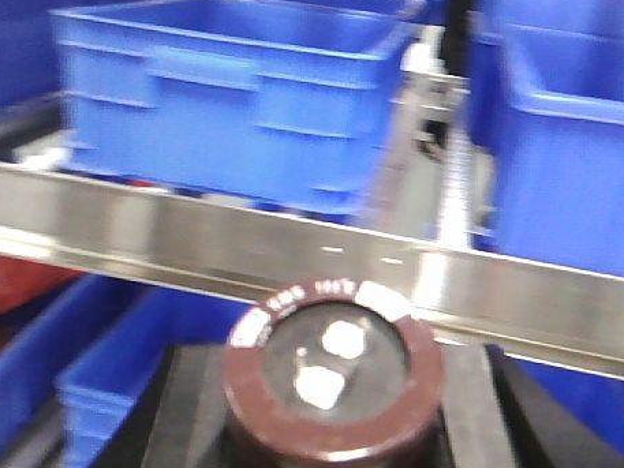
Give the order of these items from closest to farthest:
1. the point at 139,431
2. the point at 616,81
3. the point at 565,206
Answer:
1. the point at 139,431
2. the point at 565,206
3. the point at 616,81

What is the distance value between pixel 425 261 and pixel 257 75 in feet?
0.758

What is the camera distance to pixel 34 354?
40.94 inches

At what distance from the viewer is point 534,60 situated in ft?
3.088

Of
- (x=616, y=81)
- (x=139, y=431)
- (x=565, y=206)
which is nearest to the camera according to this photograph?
(x=139, y=431)

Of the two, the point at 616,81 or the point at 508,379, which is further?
the point at 616,81

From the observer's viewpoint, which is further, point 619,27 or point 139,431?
point 619,27

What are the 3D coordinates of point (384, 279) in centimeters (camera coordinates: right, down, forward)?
(6.6, 4.1, 63.1)

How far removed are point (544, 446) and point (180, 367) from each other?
0.174 ft

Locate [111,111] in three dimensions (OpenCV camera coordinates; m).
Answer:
(-0.198, -0.122, 0.692)

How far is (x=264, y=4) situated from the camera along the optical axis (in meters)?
1.001

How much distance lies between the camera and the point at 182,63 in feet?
2.150

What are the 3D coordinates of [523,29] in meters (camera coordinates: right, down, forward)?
(0.296, -0.287, 0.961)

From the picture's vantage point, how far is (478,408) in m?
0.098

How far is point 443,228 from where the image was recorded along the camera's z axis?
68.8cm

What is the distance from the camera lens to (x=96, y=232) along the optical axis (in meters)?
0.685

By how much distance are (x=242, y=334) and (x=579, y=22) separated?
1.021 meters

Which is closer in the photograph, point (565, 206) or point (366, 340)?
point (366, 340)

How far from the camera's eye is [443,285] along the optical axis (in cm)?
63.0

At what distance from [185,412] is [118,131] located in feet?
2.096

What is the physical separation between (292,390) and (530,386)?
3.4 cm

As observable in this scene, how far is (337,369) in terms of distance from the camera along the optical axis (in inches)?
3.97

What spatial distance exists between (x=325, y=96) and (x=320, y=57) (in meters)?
0.035
